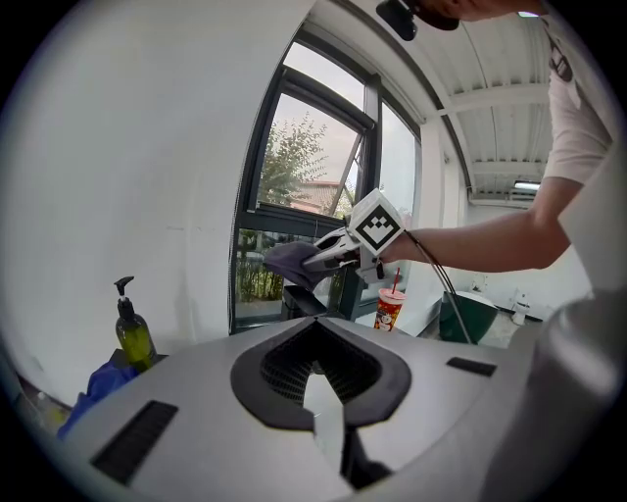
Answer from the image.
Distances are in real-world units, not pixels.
<question>Work out how far point column 189, row 150 is from point column 378, row 116.</question>
<answer>121.6 cm</answer>
<question>Work out how far point column 217, row 254 is from point column 418, row 276.</question>
<answer>161.8 cm</answer>
<question>Work out how far point column 180, row 222 is from point column 292, row 258.</question>
<answer>26.9 cm</answer>
<question>How far does point column 418, row 276 lie from the point of view of this shot?</question>
<answer>128.2 cm</answer>
<question>distance from camera to point column 285, row 211?</question>
<answer>65.9 cm</answer>
<question>Point column 180, row 222 nearer to the lens than point column 378, row 116? Answer yes or no.</question>
<answer>yes</answer>
<question>Can you tell how far point column 292, row 258 is from the camera?</question>
<answer>29.1 cm</answer>
